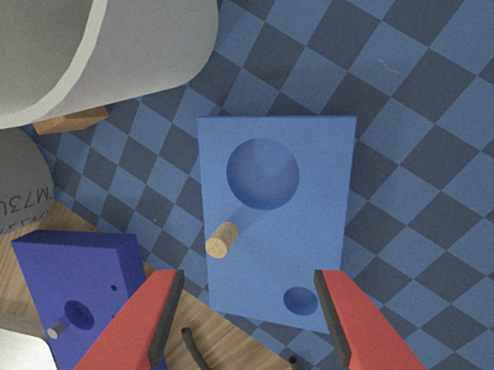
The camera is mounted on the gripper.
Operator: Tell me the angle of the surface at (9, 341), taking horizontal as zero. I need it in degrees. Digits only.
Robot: 0
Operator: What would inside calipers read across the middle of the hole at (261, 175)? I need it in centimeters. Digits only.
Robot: 3.5
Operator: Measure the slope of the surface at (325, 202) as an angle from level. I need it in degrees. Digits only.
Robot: 0
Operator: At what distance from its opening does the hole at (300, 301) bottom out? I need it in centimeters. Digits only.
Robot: 0.8
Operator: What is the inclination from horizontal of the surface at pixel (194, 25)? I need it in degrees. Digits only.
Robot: 81
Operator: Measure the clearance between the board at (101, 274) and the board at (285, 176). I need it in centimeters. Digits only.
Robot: 5.2
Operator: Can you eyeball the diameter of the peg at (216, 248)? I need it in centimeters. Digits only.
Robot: 1.0
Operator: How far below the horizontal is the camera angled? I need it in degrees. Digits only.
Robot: 67
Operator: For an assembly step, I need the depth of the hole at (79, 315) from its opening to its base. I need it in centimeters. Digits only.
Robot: 1.0
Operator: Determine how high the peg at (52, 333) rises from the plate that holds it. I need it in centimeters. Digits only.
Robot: 0.7
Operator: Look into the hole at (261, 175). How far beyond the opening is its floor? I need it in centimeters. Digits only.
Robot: 0.8
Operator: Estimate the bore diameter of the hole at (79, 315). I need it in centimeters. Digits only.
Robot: 2.6
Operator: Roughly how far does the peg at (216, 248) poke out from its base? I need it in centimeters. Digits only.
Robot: 1.7
